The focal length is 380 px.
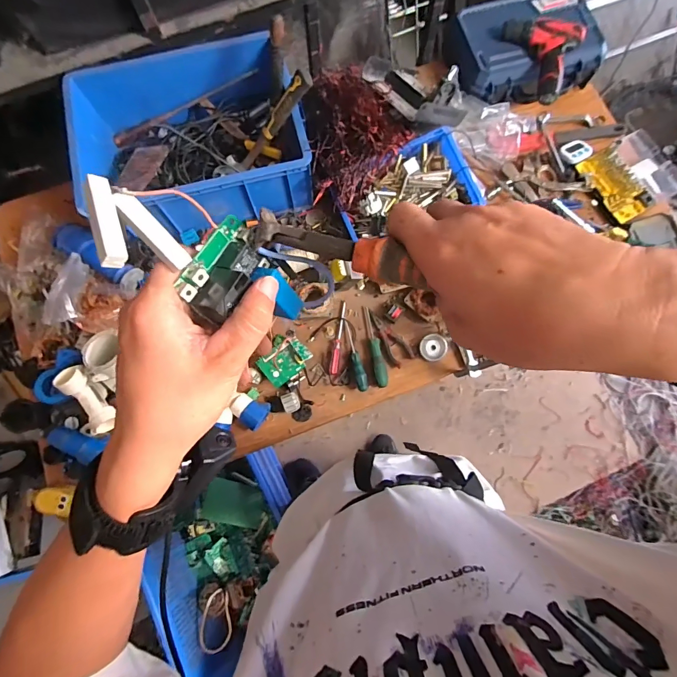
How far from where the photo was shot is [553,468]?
1529mm

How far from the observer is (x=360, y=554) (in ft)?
1.27

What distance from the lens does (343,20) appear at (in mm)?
1278

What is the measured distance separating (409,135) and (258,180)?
0.37 meters

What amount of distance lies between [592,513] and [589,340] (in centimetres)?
180.6

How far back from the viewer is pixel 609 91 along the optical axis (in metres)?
1.93

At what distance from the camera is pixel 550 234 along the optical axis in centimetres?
16.9

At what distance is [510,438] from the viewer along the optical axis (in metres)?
1.56

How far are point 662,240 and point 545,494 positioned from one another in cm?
103.1

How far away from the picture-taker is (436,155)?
89.9 centimetres

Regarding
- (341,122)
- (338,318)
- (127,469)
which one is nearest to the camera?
(127,469)

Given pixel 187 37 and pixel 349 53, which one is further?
pixel 349 53

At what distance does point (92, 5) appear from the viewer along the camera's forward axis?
2.683 feet

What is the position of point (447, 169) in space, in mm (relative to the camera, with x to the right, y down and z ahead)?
(253, -392, 893)

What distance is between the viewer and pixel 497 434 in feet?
5.16

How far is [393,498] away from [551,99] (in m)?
1.01

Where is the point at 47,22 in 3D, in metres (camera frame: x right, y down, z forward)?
(-0.613, -0.664, 0.809)

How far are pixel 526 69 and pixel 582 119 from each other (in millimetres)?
215

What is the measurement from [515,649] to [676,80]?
276.4cm

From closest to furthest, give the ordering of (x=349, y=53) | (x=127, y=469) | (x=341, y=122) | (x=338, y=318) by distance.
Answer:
(x=127, y=469) → (x=341, y=122) → (x=338, y=318) → (x=349, y=53)

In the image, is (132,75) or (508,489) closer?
(132,75)

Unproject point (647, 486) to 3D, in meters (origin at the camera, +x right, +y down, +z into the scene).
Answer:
(1.279, 0.611, 1.591)
